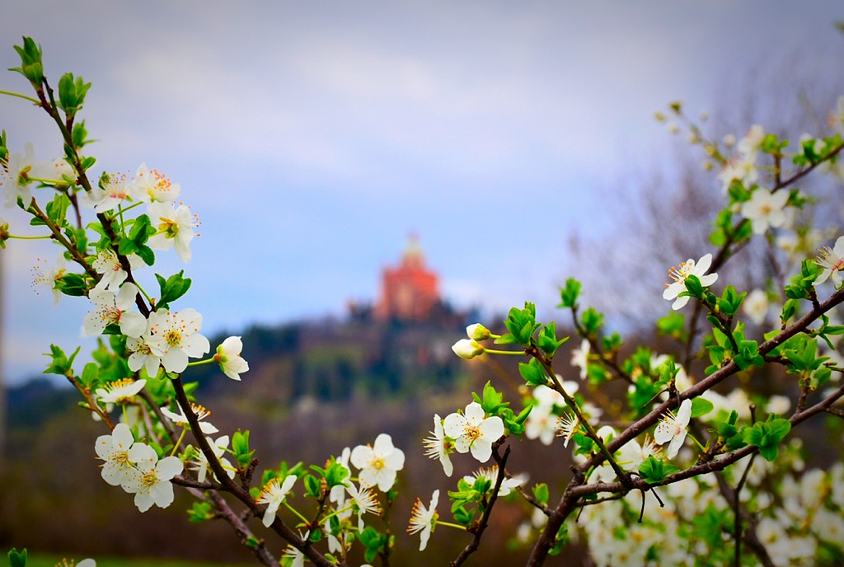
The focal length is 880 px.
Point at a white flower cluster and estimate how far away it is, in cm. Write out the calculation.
Location: (137, 468)
Edges: (100, 435), (172, 499)
Size in pixels = sqrt((172 - 100)^2 + (499 - 435)^2) = 96 px
Actual size ≈ 4.4 cm
Distance = focal length * actual size / size in pixels = 880 * 4.4 / 96 = 40.3 cm
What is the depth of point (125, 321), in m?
0.377
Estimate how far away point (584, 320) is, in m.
0.555
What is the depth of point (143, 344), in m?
0.386
